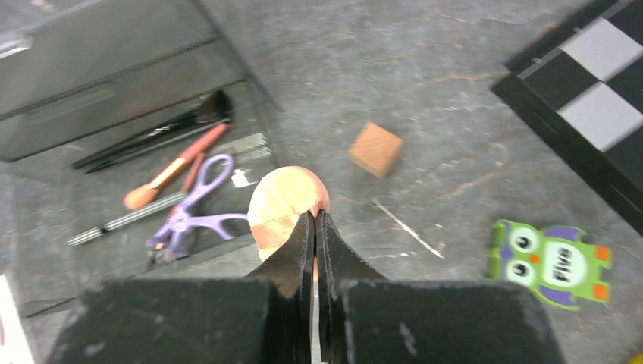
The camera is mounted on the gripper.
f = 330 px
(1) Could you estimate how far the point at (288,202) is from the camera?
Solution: 15.3 cm
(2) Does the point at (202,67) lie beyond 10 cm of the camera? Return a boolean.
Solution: True
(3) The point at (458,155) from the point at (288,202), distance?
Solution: 17.4 cm
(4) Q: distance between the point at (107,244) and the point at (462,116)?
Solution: 34.8 cm
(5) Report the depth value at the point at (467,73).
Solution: 28.0 cm
